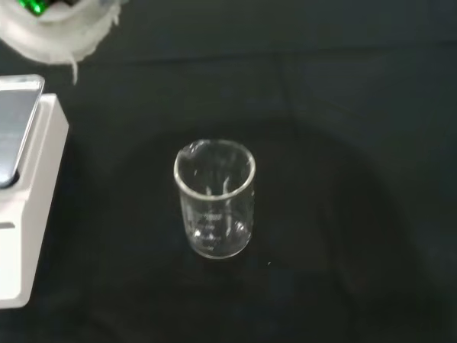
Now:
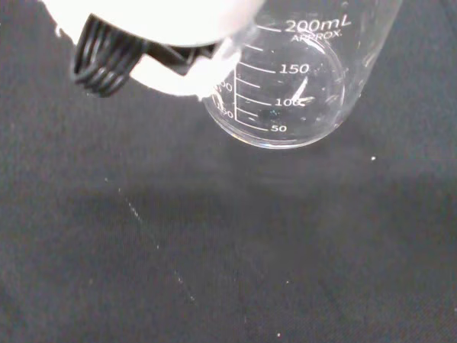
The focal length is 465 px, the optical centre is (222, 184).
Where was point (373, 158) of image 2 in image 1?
[269, 262]
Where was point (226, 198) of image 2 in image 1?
[202, 285]
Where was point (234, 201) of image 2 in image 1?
[206, 286]
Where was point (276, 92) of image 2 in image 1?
[218, 241]
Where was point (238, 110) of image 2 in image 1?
[205, 247]
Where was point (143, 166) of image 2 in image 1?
[165, 272]
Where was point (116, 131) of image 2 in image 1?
[152, 257]
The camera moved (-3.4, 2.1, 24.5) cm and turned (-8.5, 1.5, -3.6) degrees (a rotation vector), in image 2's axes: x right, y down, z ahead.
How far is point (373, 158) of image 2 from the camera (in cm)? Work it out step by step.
In image 1: (269, 262)
Lens distortion: small
Corrected for the turn = (269, 262) rotated by (8.5, -1.5, 3.6) degrees = (253, 195)
Shift in x = 253 - 373 = -120 px
Pixels from centre = 253 - 222 = 31 px
Depth = (focal length × move right - pixels from centre × move ahead) / shift = (465 × (-3.4) - 31 × 24.5) / (-120) = (-1581 - 759.5) / (-120) = -2340.5 / (-120) = 19.5 cm
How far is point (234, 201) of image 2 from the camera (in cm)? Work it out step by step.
In image 1: (206, 286)
Lens distortion: small
Corrected for the turn = (206, 286) rotated by (8.5, -1.5, 3.6) degrees = (190, 214)
Shift in x = 190 - 234 = -44 px
Pixels from centre = 190 - 222 = -32 px
Depth = (focal length × move right - pixels from centre × move ahead) / shift = (465 × (-3.4) - (-32) × 24.5) / (-44) = (-1581 - (-784)) / (-44) = -797 / (-44) = 18.1 cm
